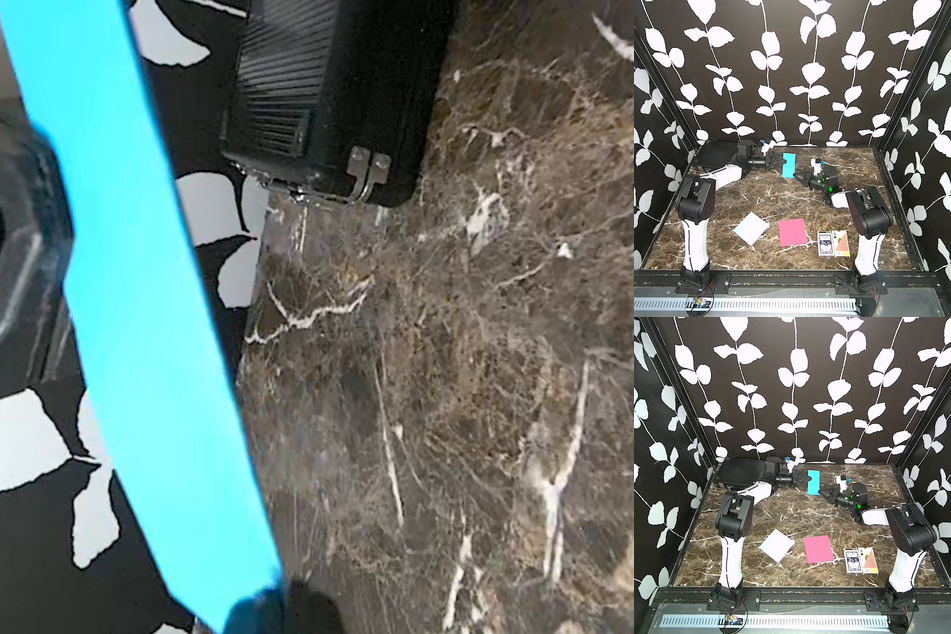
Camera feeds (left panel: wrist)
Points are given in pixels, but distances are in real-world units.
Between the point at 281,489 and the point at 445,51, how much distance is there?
1.023 ft

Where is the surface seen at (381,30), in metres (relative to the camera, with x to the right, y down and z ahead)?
(0.033, -0.142, 0.376)

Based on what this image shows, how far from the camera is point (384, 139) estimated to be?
39.3cm

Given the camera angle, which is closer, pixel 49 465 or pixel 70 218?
pixel 70 218

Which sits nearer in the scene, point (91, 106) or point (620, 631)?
point (91, 106)

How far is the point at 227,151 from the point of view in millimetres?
620

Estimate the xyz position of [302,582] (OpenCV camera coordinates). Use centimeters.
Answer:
(-1.1, 14.9, 49.1)

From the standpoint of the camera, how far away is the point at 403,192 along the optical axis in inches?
16.08

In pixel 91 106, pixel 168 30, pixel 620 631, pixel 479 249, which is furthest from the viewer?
pixel 168 30

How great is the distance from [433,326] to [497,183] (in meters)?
0.077

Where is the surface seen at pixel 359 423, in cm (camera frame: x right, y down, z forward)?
(2.2, 5.3, 44.3)

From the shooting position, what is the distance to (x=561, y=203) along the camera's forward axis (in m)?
0.290

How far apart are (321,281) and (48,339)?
39.4 centimetres

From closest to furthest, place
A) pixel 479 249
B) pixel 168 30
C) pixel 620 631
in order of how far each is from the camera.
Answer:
pixel 620 631
pixel 479 249
pixel 168 30

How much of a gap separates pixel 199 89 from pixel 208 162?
0.070 meters

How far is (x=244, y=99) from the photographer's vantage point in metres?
0.584

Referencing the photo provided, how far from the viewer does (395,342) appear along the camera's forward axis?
413mm

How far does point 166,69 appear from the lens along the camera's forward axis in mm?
718

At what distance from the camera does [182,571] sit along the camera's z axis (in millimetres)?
124

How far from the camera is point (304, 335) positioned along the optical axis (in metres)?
0.559

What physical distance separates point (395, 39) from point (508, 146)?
3.71 inches

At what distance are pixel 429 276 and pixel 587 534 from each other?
0.502ft
